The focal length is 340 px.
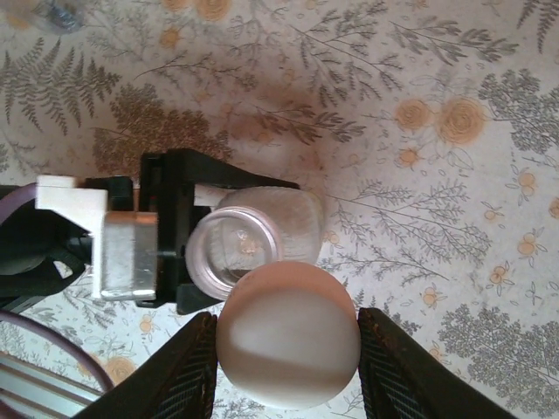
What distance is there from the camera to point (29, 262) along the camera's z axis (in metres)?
0.206

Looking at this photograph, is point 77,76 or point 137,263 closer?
point 137,263

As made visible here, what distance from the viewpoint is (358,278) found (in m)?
0.326

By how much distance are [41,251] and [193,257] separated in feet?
0.431

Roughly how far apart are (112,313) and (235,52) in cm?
30.5

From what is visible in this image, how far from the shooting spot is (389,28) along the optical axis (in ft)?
0.994

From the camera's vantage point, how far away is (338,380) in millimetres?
86

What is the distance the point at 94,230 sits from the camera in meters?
0.156

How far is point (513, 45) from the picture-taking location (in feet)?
0.946

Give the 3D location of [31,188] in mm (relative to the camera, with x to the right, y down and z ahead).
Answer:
(-114, -11, 153)

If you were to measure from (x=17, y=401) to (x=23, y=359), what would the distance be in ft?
0.167

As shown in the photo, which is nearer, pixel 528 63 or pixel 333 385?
pixel 333 385

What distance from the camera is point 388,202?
0.316 m

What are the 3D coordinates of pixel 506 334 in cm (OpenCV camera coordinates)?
(20.7, 11.2, 30.9)

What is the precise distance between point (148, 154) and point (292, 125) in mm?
150

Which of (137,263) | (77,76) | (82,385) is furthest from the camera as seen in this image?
(82,385)

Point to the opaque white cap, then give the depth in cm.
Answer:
(286,336), 8.5 cm

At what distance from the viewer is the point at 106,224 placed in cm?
15.0
